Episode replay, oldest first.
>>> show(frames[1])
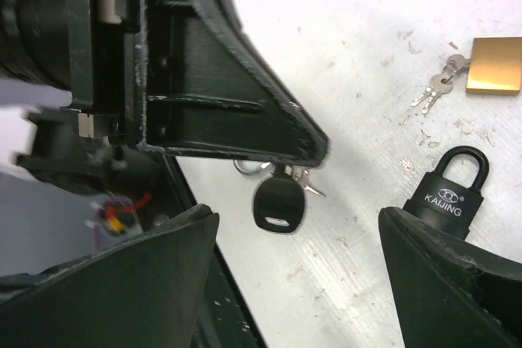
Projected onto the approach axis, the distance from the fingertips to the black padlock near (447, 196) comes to 7.7 cm.
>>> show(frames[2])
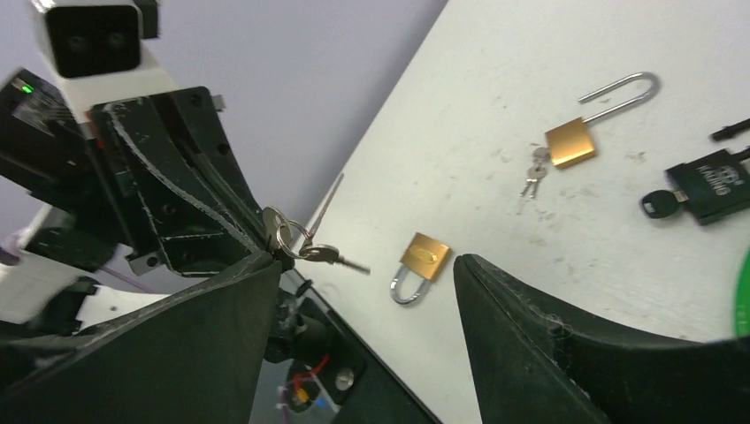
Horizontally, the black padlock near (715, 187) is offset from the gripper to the right.
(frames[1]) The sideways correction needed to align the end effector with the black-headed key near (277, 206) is 1.0 cm to the left.
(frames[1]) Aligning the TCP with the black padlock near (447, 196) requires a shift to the right.
